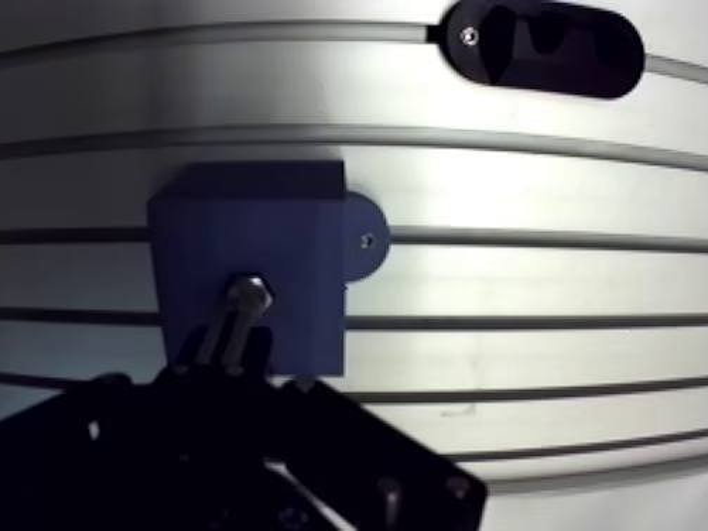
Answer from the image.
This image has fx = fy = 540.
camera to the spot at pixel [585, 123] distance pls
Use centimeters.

Roughly 24.9 cm.

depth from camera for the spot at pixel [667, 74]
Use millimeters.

Roughly 241 mm.

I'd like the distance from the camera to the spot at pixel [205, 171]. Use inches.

Roughly 9.1 in.

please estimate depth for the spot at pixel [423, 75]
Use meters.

Roughly 0.240 m.

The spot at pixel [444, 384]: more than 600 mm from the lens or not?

No.

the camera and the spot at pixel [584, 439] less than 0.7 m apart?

Yes.

